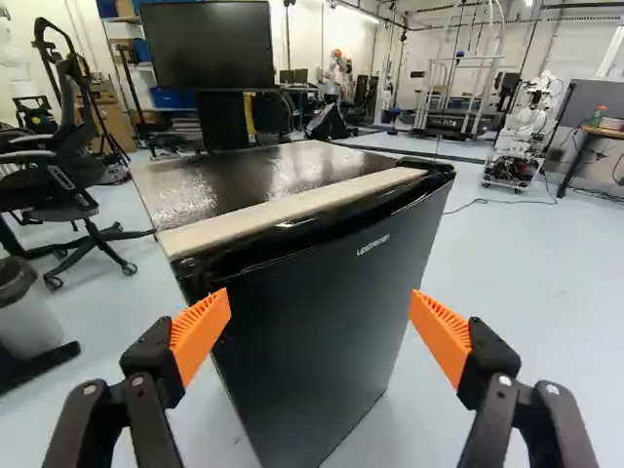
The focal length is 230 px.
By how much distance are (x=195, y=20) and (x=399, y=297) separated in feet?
10.722

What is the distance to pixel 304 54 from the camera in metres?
5.884

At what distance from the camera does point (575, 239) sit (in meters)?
1.850

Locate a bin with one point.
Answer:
[26,307]

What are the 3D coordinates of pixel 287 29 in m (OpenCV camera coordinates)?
(-0.800, -4.906, 5.250)

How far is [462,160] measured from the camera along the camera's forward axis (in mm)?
3976

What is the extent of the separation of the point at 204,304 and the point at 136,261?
172.3cm

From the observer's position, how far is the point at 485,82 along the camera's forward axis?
548.2 cm

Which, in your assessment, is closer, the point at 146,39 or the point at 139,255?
the point at 139,255

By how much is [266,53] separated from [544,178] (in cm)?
388.0

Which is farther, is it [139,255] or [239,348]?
[139,255]

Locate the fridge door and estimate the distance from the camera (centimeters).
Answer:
[322, 322], 33.3 centimeters

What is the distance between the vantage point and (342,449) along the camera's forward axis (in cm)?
69.2

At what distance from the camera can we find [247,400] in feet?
0.976

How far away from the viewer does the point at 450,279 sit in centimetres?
140.9

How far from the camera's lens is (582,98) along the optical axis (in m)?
2.438

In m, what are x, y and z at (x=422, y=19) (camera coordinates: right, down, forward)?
(2.721, -6.086, 6.144)

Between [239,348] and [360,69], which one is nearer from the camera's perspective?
[239,348]

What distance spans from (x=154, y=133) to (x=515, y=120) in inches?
203.09
